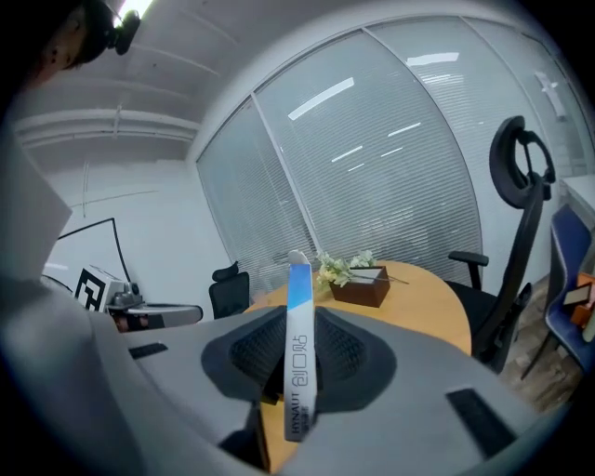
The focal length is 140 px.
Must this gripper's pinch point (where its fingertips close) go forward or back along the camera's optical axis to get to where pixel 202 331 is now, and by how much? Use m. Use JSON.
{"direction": "back", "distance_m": 0.052}

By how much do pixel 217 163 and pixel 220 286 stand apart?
1.293m

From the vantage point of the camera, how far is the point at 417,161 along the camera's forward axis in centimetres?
59.1

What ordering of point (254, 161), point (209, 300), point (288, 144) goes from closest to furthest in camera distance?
point (288, 144), point (254, 161), point (209, 300)

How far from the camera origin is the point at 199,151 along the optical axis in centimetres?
132.0

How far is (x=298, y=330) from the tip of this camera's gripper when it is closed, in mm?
22

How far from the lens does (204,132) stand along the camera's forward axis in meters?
1.232

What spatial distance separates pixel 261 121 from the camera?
3.063ft

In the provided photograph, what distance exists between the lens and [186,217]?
1.285 m

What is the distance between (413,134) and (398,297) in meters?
0.868

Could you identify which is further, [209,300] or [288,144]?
[209,300]

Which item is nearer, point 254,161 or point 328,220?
point 328,220

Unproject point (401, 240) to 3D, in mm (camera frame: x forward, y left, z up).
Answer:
(746, -613, -13)

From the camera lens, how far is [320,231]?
967 mm

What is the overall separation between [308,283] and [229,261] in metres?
1.650

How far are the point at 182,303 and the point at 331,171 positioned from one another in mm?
1718

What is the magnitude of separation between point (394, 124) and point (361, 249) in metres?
0.804

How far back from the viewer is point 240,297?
118.3 centimetres

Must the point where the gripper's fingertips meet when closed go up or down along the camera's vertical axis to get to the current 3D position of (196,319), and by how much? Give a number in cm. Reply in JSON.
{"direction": "down", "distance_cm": 6.4}

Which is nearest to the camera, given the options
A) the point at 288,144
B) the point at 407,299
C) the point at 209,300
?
the point at 407,299

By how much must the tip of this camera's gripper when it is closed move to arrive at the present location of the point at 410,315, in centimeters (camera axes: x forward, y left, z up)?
(20.3, -32.2, -16.9)

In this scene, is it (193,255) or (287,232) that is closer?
(287,232)

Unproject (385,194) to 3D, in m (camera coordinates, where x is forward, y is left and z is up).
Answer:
(0.727, -0.497, 0.255)

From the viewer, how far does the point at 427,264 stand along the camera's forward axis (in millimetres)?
691

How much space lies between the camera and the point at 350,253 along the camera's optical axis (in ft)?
2.981

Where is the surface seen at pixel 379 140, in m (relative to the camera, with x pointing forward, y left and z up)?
(0.654, -0.462, 0.567)

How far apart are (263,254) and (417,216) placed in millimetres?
1213
